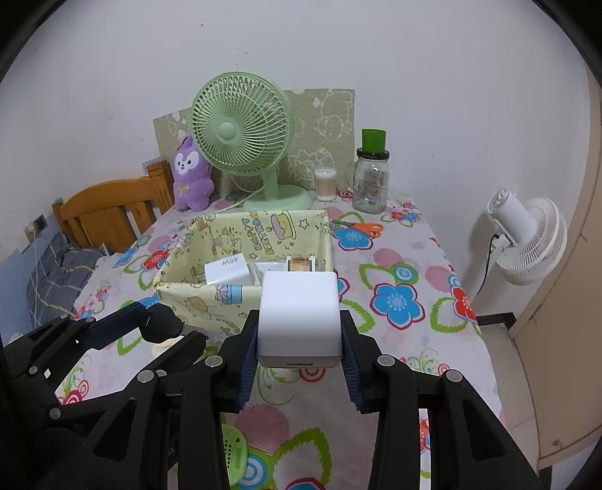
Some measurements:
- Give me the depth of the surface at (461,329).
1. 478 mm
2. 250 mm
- 2. 250 mm
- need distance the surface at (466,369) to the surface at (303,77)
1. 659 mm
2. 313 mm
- 1. 659 mm
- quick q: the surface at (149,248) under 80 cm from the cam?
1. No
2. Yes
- 2. Yes
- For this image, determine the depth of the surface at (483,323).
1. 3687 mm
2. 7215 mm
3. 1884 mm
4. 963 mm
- 4. 963 mm
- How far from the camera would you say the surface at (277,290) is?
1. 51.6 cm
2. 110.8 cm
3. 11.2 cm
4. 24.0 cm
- 3. 11.2 cm
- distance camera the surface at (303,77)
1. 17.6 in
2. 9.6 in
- 1. 17.6 in
